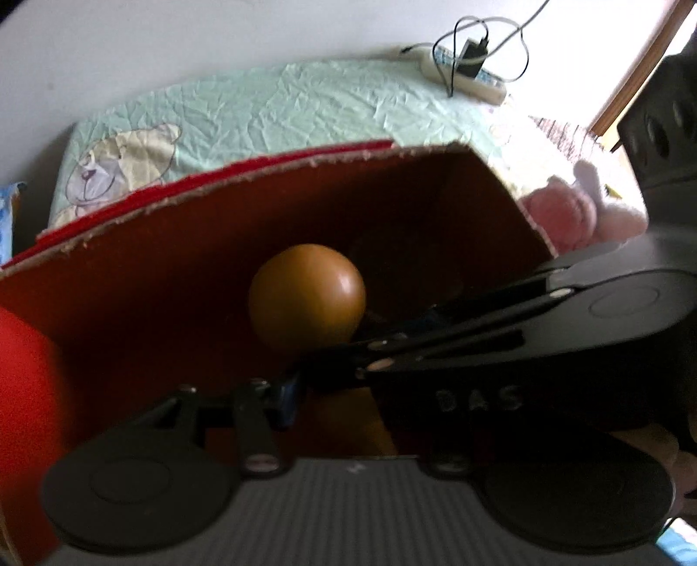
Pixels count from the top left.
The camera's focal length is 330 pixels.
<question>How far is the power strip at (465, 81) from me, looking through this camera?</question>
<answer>It's roughly 47.7 centimeters from the lens.</answer>
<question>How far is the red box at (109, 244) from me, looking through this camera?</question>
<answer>It's roughly 11.4 centimeters from the lens.</answer>
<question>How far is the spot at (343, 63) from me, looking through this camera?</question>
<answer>It's roughly 46.0 centimeters from the lens.</answer>
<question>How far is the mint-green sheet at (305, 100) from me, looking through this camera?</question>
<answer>It's roughly 38.7 centimeters from the lens.</answer>
